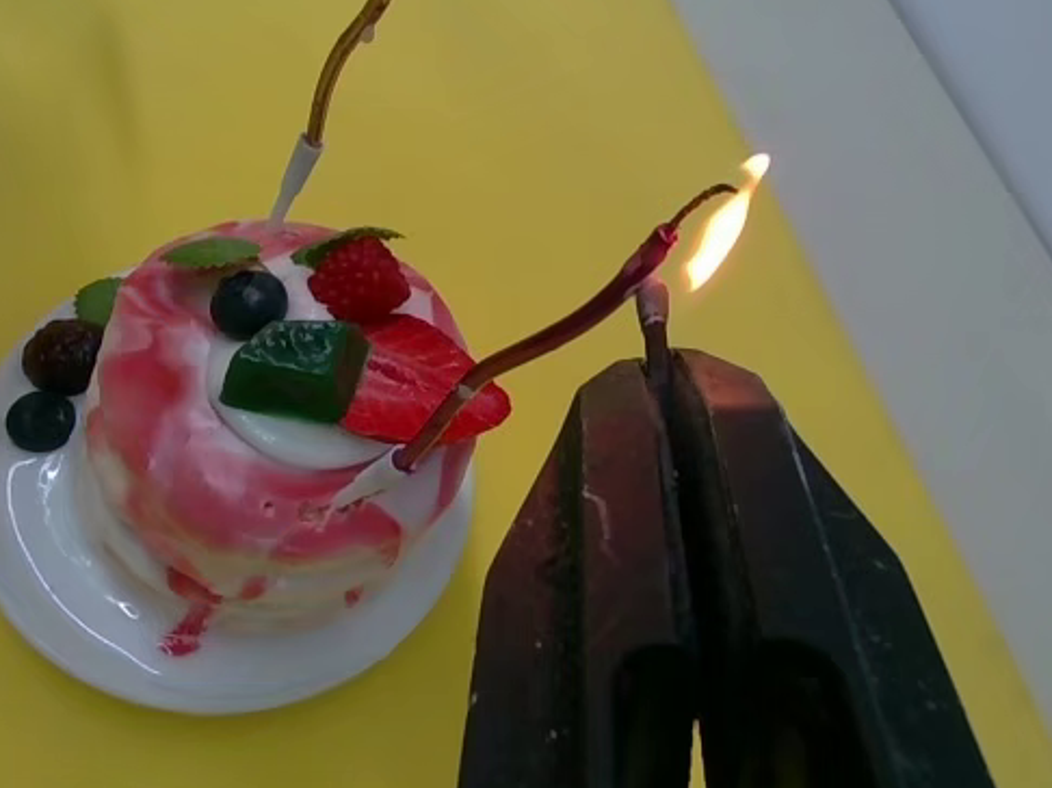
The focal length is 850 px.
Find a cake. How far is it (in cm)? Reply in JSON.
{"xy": [265, 360], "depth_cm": 15.7}
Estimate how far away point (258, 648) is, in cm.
19.8
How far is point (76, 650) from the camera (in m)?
0.18
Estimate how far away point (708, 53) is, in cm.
48.0
